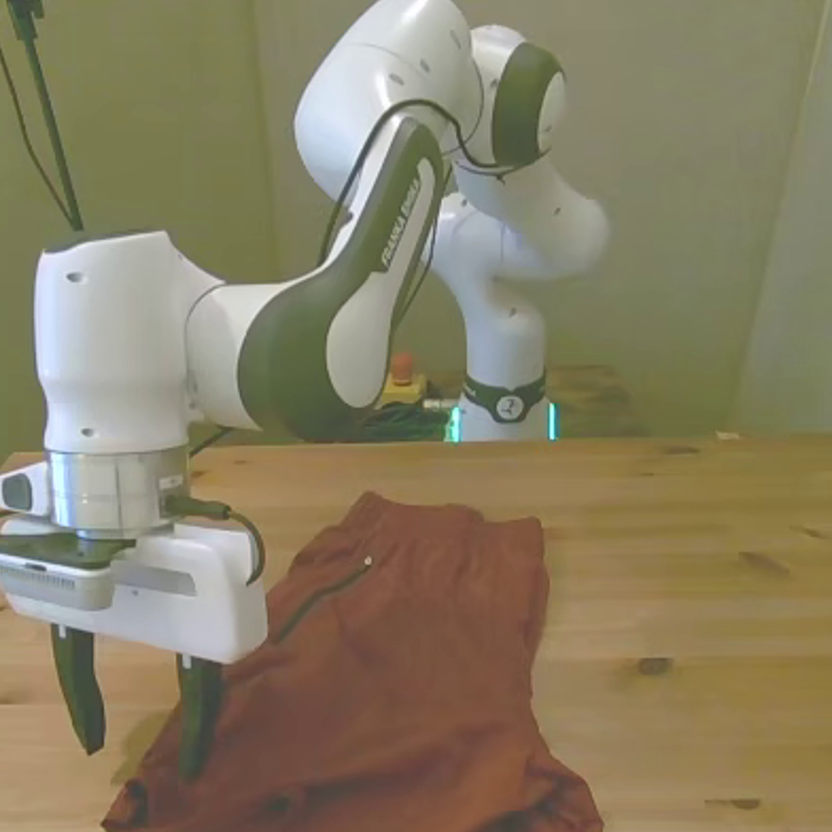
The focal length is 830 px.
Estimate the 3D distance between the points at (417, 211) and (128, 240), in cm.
20.6
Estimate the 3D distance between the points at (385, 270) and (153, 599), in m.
0.25
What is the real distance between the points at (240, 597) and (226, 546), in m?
0.03
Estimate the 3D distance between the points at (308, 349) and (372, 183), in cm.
14.8
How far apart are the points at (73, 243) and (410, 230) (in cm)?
22.1
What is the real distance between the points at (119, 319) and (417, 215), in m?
0.23
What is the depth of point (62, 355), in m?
0.47
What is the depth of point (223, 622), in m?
0.49
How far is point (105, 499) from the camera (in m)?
0.48
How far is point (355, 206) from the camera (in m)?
0.55
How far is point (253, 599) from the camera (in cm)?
50.2
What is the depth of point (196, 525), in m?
0.50
